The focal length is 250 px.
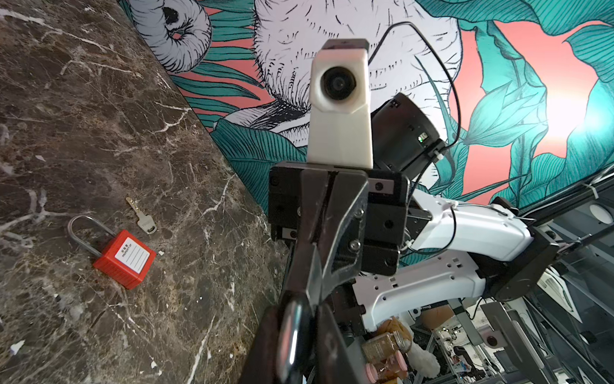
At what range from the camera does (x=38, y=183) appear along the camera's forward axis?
0.236 metres

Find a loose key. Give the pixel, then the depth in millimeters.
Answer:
[141, 215], 323 millimeters

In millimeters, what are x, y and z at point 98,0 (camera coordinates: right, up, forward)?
(-404, 347, 450)

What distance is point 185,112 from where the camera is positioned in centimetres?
54.1

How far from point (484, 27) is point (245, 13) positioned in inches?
21.50

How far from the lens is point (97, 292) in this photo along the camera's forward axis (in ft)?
0.798

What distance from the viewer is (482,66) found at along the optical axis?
0.592 metres

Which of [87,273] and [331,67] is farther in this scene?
[87,273]

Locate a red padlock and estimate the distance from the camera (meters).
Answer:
(124, 259), 0.260 meters

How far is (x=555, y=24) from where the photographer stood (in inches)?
21.85

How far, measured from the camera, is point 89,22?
1.308 ft

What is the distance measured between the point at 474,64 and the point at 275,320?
0.720 metres

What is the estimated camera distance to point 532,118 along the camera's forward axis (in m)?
0.630

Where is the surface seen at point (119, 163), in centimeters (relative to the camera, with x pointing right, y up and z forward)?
(-25.4, 3.7, 33.2)

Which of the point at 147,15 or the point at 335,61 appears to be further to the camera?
the point at 147,15

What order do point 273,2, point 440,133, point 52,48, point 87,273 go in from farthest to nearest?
point 440,133, point 273,2, point 52,48, point 87,273

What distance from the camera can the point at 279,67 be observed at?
0.615 metres

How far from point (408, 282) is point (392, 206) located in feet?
0.935

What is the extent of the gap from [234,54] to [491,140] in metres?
0.673
